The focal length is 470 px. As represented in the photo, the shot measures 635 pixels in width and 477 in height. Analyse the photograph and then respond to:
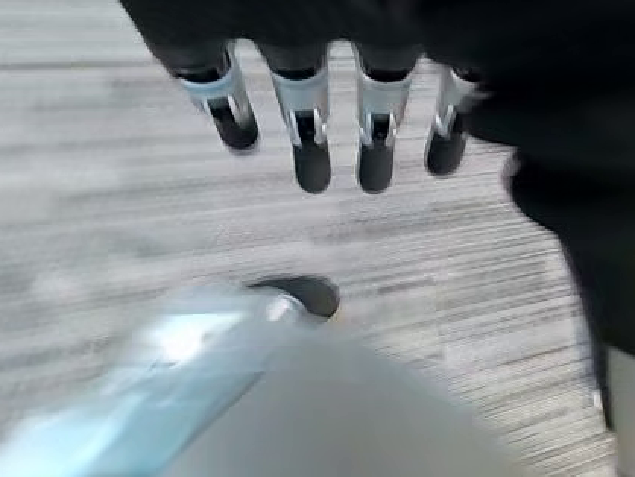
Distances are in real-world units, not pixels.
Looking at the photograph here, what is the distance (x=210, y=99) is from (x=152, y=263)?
1.494 feet

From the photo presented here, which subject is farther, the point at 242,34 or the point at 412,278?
the point at 412,278

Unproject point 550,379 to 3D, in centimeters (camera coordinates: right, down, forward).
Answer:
(33.9, 20.5, 66.8)

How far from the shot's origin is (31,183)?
56.0cm

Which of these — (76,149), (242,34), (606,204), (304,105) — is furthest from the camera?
(76,149)

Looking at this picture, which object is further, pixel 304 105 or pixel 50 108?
pixel 50 108

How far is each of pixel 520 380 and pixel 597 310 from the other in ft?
2.188

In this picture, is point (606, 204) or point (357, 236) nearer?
point (606, 204)

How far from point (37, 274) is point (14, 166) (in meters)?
0.123

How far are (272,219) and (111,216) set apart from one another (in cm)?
17.8

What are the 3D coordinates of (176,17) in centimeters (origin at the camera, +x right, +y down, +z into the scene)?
(-2.5, -4.0, 8.8)

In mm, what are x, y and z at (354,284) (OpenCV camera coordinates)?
(46, 58, 586)

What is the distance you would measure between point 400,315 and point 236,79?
505 millimetres

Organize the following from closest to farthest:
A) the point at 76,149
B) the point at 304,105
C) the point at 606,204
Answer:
the point at 606,204
the point at 304,105
the point at 76,149

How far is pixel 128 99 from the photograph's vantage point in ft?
1.848

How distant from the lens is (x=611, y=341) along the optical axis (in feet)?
0.217

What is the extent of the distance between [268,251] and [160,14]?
0.472m

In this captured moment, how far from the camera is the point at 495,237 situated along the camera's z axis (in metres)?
0.635

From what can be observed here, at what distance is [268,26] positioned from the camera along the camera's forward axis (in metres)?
0.085

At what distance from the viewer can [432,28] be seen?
0.060m

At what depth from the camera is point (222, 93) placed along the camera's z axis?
14.0 centimetres

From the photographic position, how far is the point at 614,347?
0.066 meters

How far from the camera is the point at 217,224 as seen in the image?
552 mm
